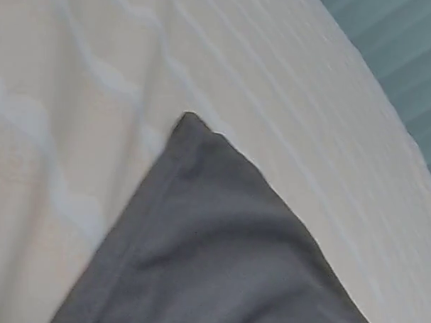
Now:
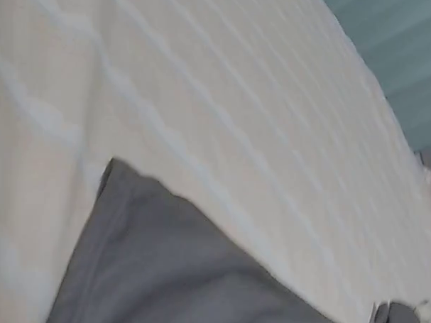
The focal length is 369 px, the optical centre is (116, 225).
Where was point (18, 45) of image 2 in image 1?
[88, 14]
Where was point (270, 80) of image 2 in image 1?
[317, 112]
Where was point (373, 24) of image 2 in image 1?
[413, 93]
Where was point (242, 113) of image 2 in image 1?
[292, 130]
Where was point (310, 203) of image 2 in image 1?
[358, 231]
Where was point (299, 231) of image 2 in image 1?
[348, 253]
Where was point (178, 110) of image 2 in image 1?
[232, 108]
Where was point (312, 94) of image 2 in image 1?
[357, 137]
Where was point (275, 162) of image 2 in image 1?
[324, 183]
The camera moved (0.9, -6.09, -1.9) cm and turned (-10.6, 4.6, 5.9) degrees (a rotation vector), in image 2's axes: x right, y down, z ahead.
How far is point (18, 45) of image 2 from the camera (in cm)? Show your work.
Same point in image 1: (88, 14)
Lens distortion: too large to triangulate
Depth by eye ≈ 20.6 cm
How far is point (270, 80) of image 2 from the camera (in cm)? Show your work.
Same point in image 1: (317, 112)
Lens distortion: too large to triangulate
Depth by eye ≈ 41.6 cm
